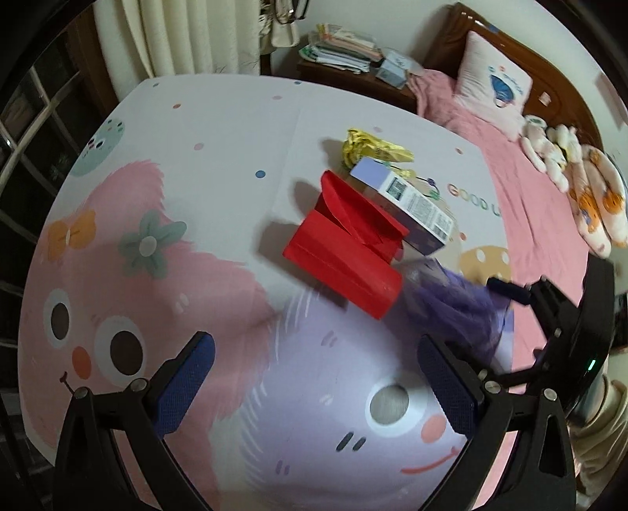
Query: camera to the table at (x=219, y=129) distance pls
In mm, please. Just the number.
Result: 250
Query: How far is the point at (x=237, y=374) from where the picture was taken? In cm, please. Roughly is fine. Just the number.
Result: 18
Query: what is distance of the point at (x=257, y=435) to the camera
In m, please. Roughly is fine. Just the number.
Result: 0.16
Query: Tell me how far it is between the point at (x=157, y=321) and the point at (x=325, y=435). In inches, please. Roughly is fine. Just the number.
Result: 7
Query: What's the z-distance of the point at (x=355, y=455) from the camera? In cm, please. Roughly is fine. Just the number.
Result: 17
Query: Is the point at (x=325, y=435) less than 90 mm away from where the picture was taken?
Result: no
